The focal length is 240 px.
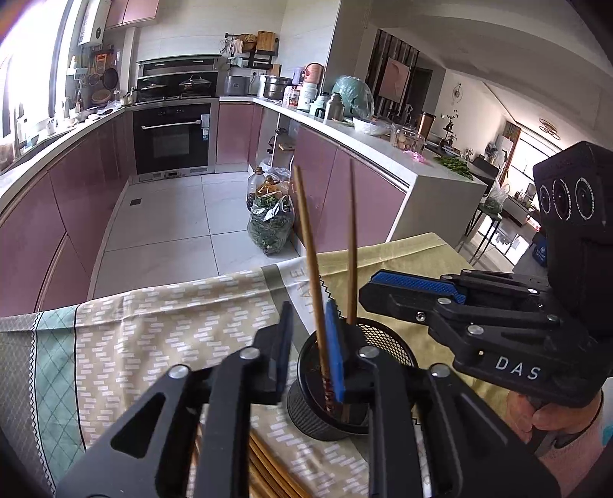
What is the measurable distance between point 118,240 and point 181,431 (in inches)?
68.41

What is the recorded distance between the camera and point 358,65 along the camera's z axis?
2467mm

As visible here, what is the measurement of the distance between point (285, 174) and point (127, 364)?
5.089 ft

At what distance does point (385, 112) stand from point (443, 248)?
3.494m

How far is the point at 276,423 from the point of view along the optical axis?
0.568 ft

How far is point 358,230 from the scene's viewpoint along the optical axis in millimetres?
883

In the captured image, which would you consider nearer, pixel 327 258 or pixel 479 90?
pixel 327 258

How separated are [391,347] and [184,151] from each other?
2345 millimetres

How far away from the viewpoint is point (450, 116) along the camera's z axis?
3559 mm

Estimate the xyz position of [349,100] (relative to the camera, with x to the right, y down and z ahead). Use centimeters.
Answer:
(27.3, -98.1, 133.4)

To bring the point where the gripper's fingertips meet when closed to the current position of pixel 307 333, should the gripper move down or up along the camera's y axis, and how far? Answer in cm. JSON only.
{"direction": "down", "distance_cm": 6.4}

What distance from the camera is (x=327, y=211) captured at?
1087 mm

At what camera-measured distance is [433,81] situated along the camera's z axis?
309.7 cm

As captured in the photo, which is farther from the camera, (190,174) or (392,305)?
(190,174)

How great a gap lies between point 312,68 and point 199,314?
1.719 m

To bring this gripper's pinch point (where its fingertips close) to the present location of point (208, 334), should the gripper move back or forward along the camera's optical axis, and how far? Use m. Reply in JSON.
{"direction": "forward", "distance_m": 0.102}

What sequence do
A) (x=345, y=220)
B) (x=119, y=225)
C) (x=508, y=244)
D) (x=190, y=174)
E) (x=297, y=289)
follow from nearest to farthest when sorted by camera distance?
(x=297, y=289), (x=345, y=220), (x=119, y=225), (x=190, y=174), (x=508, y=244)

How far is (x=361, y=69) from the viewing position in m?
2.513

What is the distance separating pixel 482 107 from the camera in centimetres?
369.1

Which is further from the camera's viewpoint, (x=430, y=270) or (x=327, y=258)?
(x=430, y=270)

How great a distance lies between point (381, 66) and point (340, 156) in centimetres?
295.8

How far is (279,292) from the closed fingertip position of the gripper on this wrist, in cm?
17.2

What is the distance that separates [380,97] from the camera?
9.537 feet

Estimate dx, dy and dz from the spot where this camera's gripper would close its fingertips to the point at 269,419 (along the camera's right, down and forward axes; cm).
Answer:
(-3.6, 12.5, 4.5)

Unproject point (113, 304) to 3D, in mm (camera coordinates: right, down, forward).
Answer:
(-240, 70, 211)

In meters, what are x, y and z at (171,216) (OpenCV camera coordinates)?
(-1.021, -0.234, 1.539)

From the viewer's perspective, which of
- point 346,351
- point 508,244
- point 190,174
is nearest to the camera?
point 346,351
